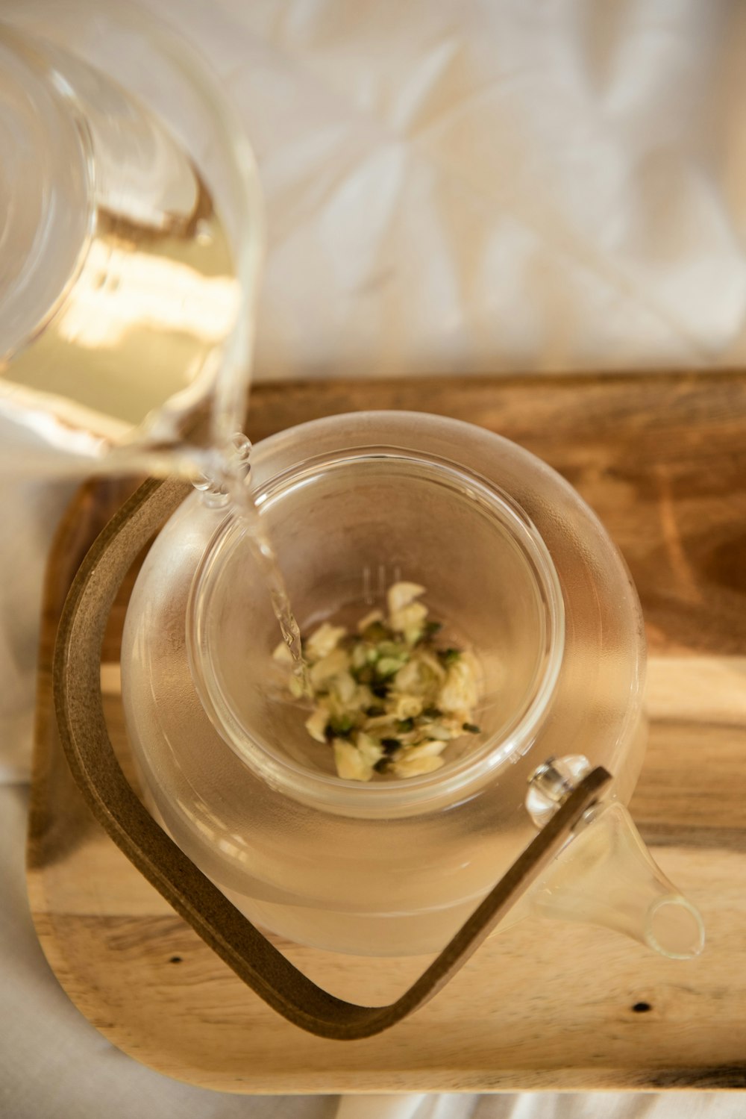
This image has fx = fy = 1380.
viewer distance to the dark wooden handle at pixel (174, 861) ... 333 millimeters
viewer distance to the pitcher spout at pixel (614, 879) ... 328 millimeters
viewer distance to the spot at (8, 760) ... 471 millimeters
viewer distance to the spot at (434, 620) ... 415 millimeters
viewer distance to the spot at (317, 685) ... 401 millimeters
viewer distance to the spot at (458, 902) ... 340 millimeters
